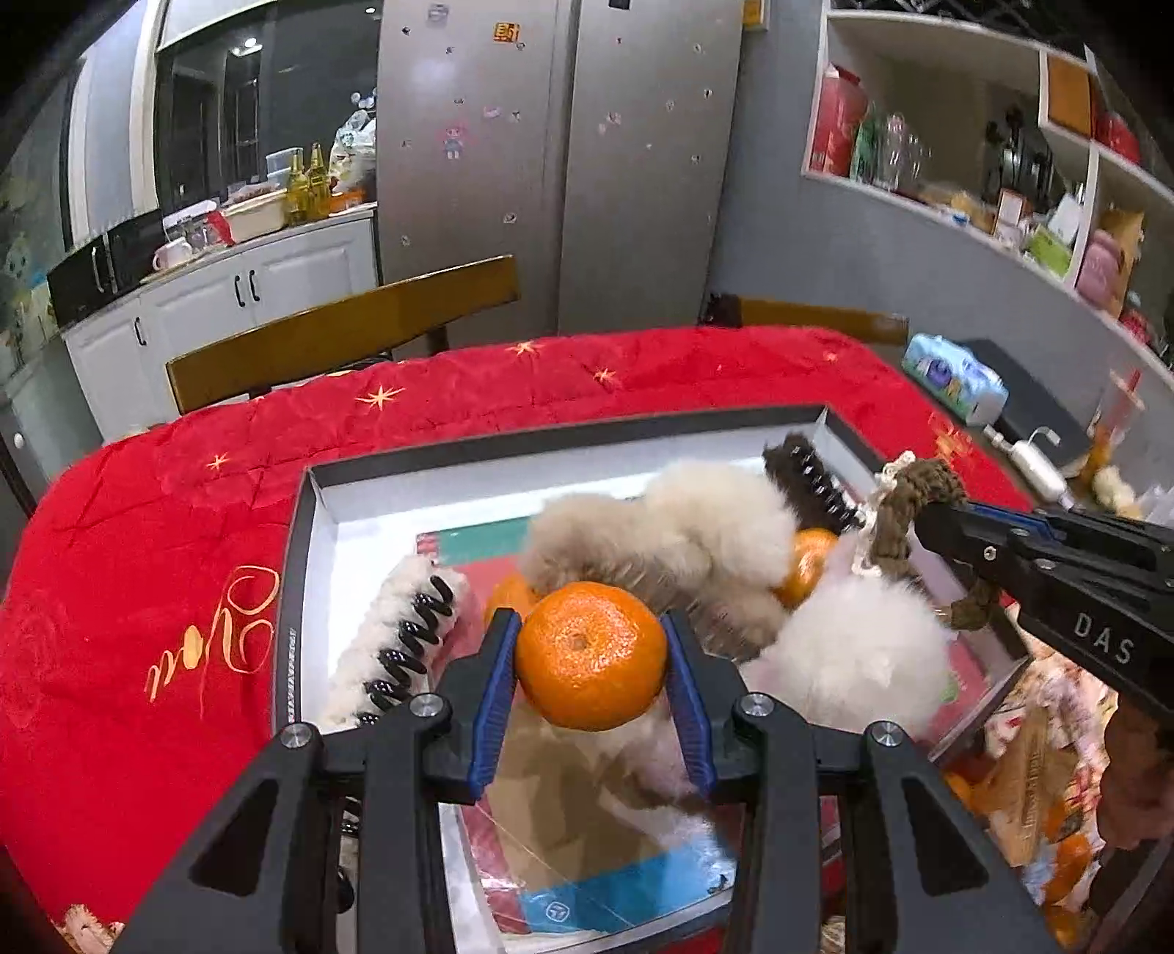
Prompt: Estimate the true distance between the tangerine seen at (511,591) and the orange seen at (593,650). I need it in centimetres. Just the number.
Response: 5.5

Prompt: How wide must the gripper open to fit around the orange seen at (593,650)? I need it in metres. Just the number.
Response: 0.036

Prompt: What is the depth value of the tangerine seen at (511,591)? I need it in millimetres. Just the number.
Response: 146

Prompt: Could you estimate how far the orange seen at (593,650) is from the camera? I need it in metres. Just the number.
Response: 0.099

